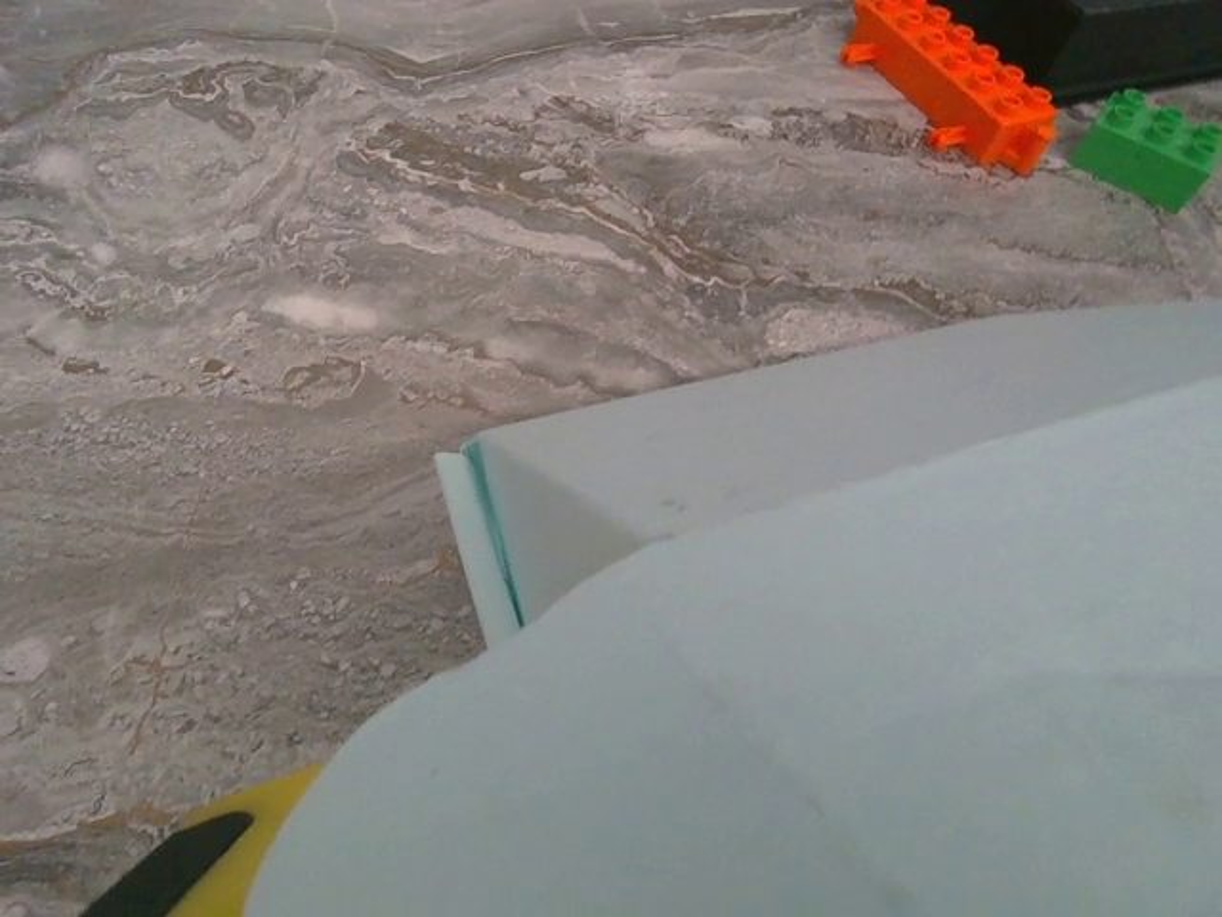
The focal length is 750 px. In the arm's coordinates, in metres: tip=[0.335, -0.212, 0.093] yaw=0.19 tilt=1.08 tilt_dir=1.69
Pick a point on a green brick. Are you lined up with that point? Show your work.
Green brick: pixel (1138, 144)
Where the gripper would land if lowered vertically: (582, 844)
Offset right in the picture ≈ 0.209 m
Offset up in the picture ≈ 0.251 m
Picture right, in the arm's axes = (cos(yaw), sin(yaw)) = (cos(0.19), sin(0.19)) = (0.982, 0.189)
Picture up, in the arm's axes = (-sin(yaw), cos(yaw)) = (-0.189, 0.982)
Move = offset right × picture right + offset up × picture up = 0.209 × (0.982, 0.189) + 0.251 × (-0.189, 0.982) = (0.158, 0.286) m
Goal = tip + move = (0.335, -0.212) + (0.158, 0.286) = (0.493, 0.074) m
Distance to move = √(0.158² + 0.286²) = 0.327 m
Lined up (within 0.02 m)? 0.327 ≥ 0.02, so no
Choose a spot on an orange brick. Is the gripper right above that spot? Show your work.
Orange brick: pixel (978, 100)
Where the gripper would land if lowered vertically: (582, 844)
Offset right in the picture ≈ 0.146 m
Offset up in the picture ≈ 0.268 m
Picture right, in the arm's axes = (cos(yaw), sin(yaw)) = (cos(0.19), sin(0.19)) = (0.982, 0.189)
Picture up, in the arm's axes = (-sin(yaw), cos(yaw)) = (-0.189, 0.982)
Move = offset right × picture right + offset up × picture up = 0.146 × (0.982, 0.189) + 0.268 × (-0.189, 0.982) = (0.093, 0.291) m
Goal = tip + move = (0.335, -0.212) + (0.093, 0.291) = (0.428, 0.079) m
Distance to move = √(0.093² + 0.291²) = 0.305 m
Lined up (within 0.02 m)? 0.305 ≥ 0.02, so no
